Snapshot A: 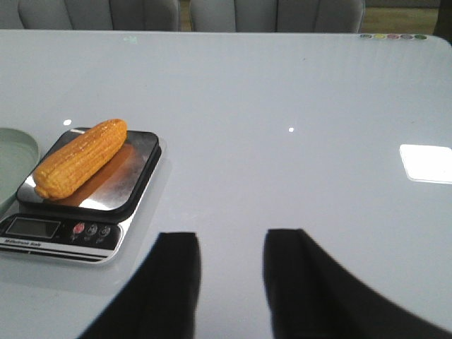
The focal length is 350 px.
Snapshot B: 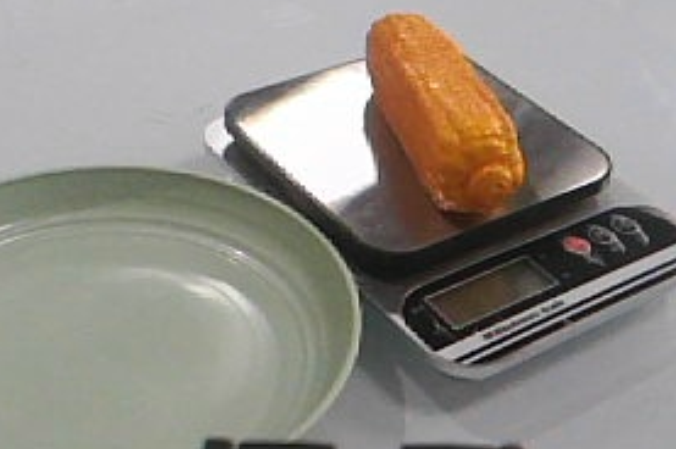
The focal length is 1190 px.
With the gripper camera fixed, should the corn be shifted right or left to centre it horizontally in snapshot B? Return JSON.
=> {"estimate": "left"}
